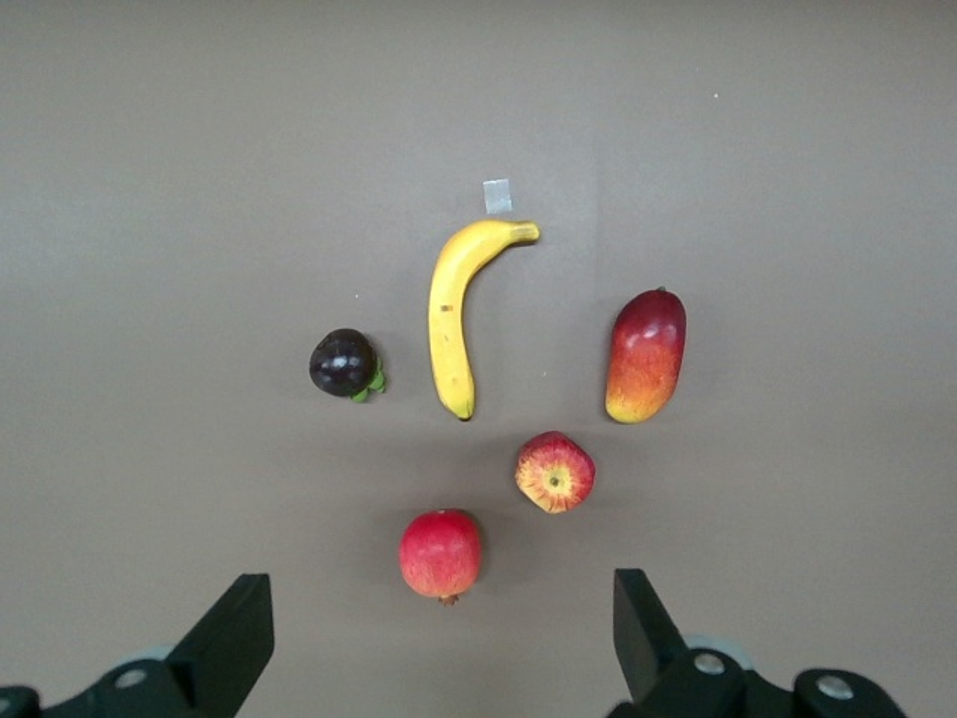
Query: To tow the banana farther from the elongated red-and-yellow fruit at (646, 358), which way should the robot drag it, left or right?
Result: left
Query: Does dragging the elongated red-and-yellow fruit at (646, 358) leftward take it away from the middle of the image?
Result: no
